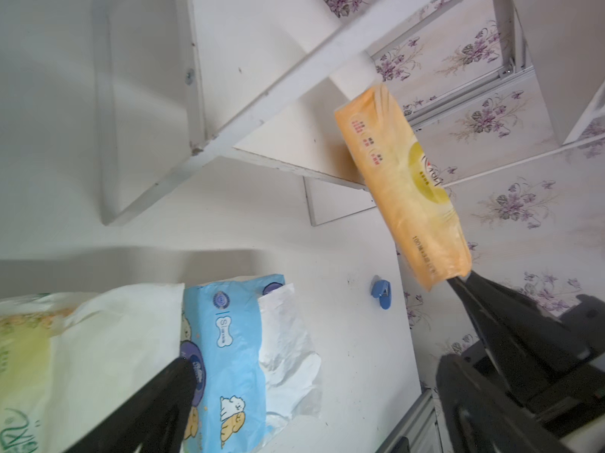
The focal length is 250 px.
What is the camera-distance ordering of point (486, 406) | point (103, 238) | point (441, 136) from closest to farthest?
point (486, 406), point (103, 238), point (441, 136)

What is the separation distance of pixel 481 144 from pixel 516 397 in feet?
2.36

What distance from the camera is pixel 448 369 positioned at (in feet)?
0.28

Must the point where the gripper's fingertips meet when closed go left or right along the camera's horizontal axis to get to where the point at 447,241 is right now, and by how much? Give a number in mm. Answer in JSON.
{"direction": "right", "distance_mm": 82}

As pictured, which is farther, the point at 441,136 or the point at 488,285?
the point at 441,136

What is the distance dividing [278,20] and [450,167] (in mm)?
698

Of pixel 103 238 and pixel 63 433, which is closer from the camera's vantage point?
pixel 63 433

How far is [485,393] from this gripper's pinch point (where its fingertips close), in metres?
0.05

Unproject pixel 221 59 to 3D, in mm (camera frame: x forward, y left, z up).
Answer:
(142, 44, 86)

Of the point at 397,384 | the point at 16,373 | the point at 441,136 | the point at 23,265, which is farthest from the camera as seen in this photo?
the point at 441,136

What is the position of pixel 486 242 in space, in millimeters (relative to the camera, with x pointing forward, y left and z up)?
(643, -489, -40)

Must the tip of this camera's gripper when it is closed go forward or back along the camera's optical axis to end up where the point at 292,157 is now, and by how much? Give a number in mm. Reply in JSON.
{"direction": "forward", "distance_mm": 76}

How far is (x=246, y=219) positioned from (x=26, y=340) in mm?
213

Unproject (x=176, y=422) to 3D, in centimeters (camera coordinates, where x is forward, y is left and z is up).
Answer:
(8.8, 4.1, -6.1)

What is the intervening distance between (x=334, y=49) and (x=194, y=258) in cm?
24.9

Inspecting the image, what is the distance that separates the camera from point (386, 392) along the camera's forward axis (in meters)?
0.51

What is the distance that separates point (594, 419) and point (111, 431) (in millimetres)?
214

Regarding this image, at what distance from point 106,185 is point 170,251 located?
2.94 inches

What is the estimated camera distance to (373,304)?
549 millimetres

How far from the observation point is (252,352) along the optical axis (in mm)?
230

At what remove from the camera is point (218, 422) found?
0.690 ft

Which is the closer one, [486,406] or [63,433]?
[486,406]

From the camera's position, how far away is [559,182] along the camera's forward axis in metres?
0.56

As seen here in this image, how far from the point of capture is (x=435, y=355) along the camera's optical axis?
2.278 ft

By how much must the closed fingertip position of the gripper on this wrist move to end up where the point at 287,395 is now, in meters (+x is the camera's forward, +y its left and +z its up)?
(0.150, 0.020, -0.102)

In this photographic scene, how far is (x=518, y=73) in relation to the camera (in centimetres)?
60.8

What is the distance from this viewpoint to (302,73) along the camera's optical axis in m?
0.09
